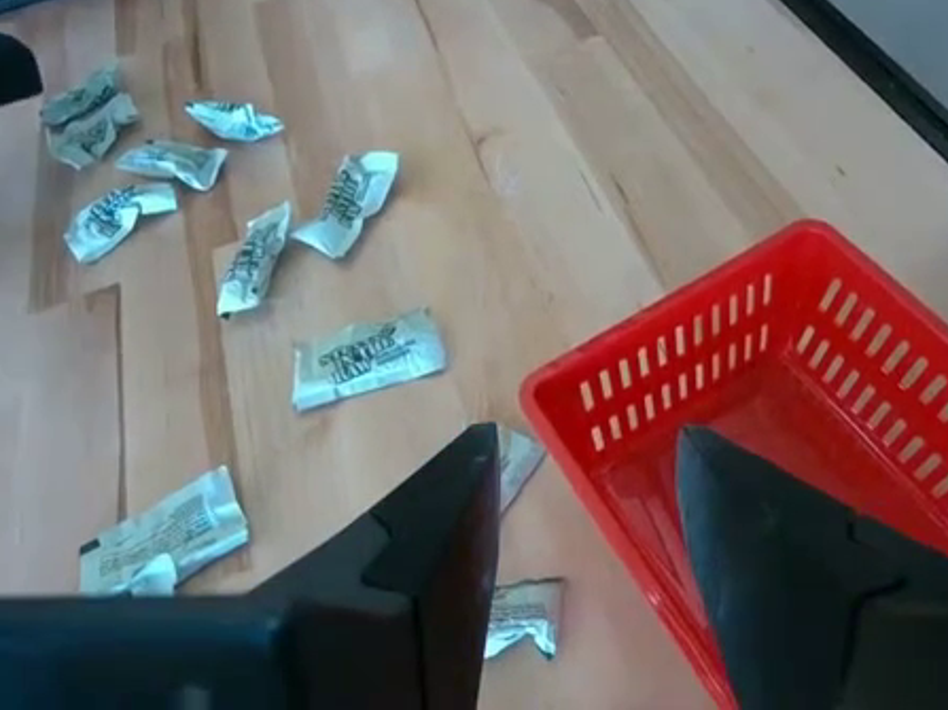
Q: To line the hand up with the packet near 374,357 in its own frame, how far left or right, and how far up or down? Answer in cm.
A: 7.1 centimetres to the left, 4.5 centimetres down.
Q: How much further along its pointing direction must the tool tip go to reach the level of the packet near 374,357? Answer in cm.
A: ~15.5 centimetres.
